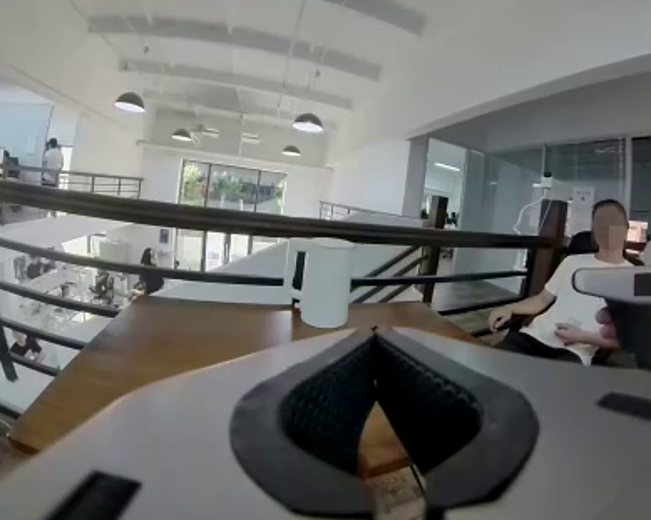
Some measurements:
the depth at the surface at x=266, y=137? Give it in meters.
6.170m
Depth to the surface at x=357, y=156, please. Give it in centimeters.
545.0cm
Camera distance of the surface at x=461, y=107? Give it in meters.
2.018m
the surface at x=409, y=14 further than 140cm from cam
Yep
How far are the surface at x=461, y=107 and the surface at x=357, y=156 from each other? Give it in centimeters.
360.0cm
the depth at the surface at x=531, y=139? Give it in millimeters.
2755mm
